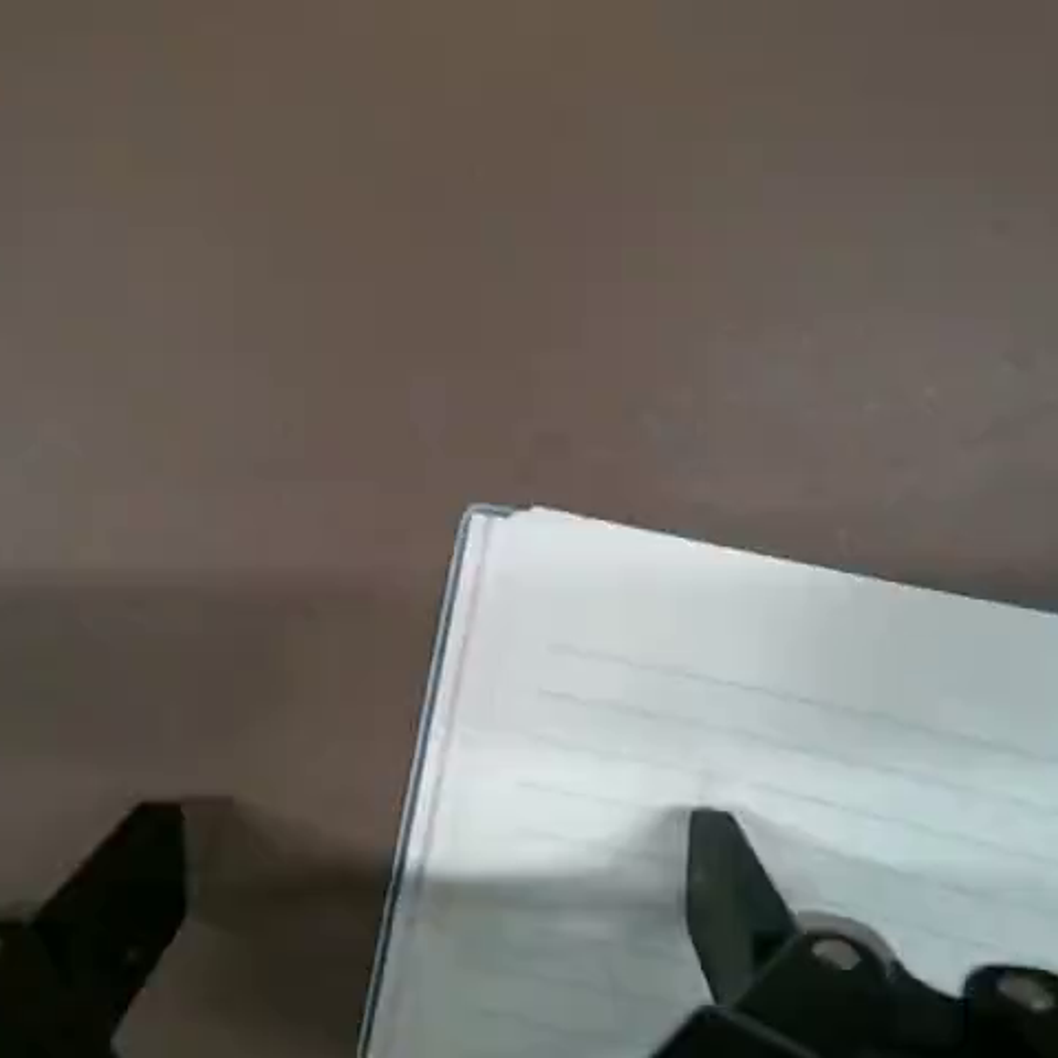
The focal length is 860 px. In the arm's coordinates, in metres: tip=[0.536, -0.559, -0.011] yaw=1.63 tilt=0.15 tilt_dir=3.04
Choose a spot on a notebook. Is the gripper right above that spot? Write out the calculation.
Notebook: at (948, 770)
Spot straight below the gripper: (439, 818)
Gap right in the picture ~ 0.085 m
Gap up in the picture ~ 0.012 m
Picture right, in the arm's axes = (cos(yaw), sin(yaw)) = (cos(1.63), sin(1.63)) = (-0.059, 0.998)
Picture up, in the arm's axes = (-sin(yaw), cos(yaw)) = (-0.998, -0.059)
Move = gap right * picture right + gap up * picture up = 0.085 * (-0.059, 0.998) + 0.012 * (-0.998, -0.059) = (-0.017, 0.084) m
Goal = tip + move = (0.536, -0.559) + (-0.017, 0.084) = (0.519, -0.475) m
Length of the move = sqrt((-0.017)**2 + 0.084**2) = 0.086 m
Lined up (within 0.02 m)? 0.086 >= 0.02, so no
